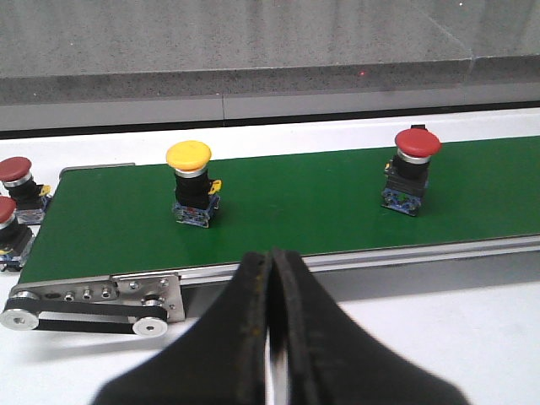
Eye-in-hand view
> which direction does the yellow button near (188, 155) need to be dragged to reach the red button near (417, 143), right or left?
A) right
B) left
A
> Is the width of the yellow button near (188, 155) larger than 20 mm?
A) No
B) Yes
B
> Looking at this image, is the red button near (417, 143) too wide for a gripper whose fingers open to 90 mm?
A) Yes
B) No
B
